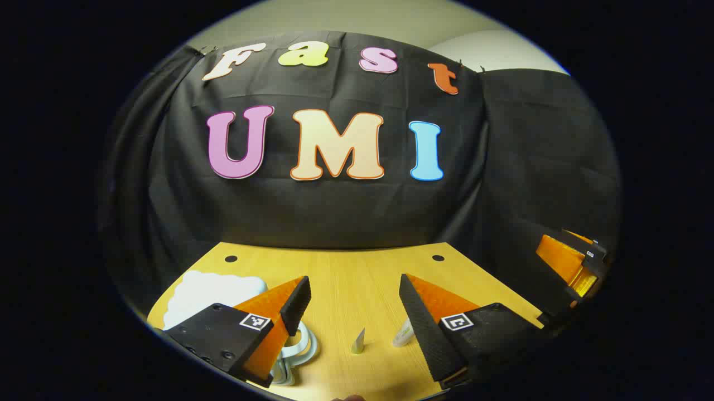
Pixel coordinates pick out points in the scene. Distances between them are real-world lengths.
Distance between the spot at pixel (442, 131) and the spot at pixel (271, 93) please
77.3 centimetres.
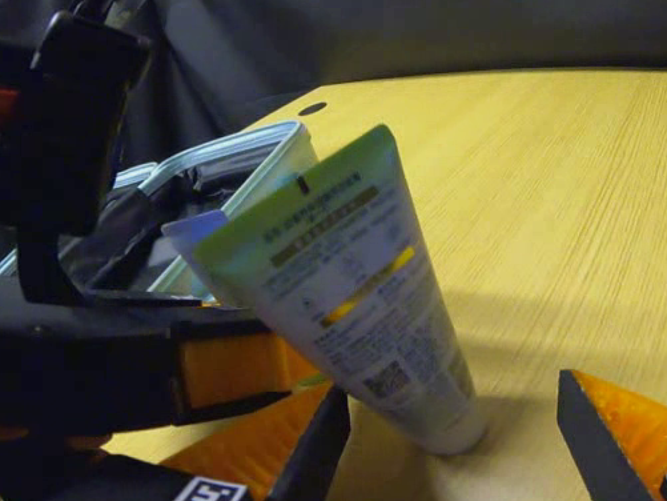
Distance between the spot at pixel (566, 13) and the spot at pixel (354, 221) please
57.5 centimetres.
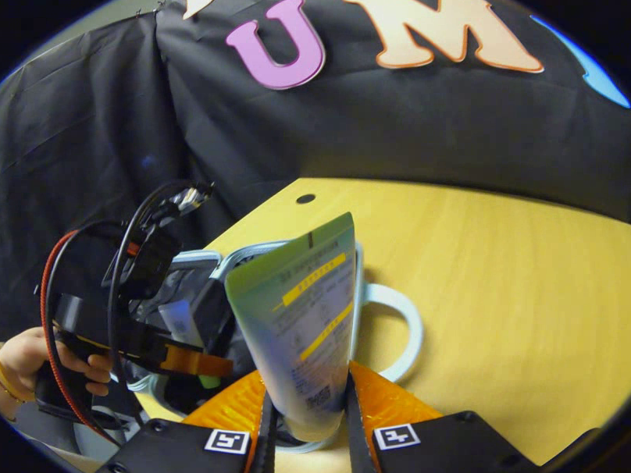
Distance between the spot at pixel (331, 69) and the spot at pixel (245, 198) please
62.7 centimetres.
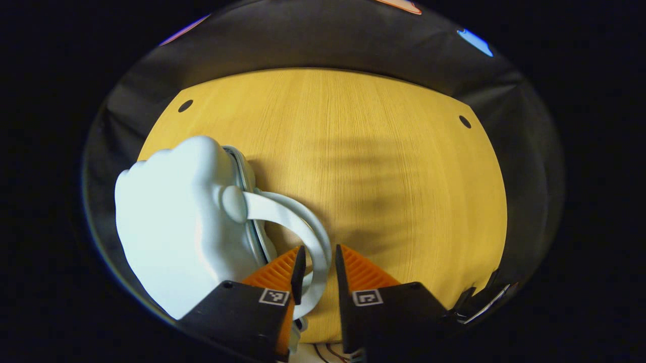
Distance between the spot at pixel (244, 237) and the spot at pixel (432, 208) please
31.9 centimetres.
